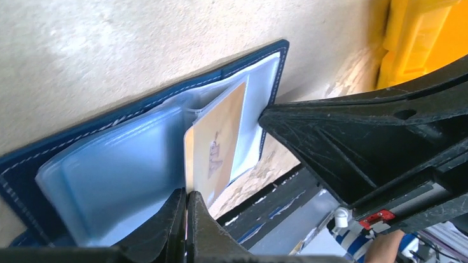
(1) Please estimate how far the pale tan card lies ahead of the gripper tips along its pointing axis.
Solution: About 20 mm.
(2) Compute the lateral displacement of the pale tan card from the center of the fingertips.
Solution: 12 mm to the right, approximately.
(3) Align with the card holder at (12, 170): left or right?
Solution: Left!
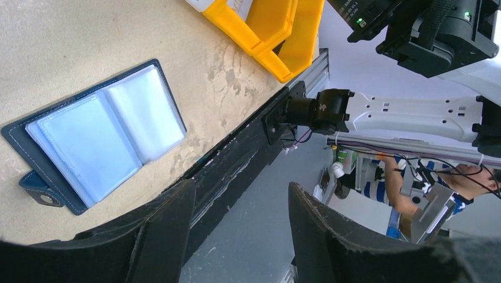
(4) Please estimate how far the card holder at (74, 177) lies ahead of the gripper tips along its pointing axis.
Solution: About 52 mm.
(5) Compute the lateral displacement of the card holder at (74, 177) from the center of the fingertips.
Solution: 159 mm to the left, approximately.
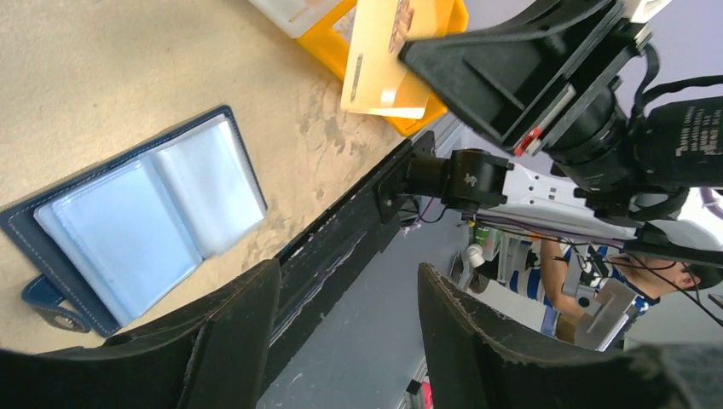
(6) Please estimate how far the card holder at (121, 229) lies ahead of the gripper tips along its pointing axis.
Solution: About 63 mm.
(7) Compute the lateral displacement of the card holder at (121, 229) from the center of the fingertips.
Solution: 148 mm to the left, approximately.
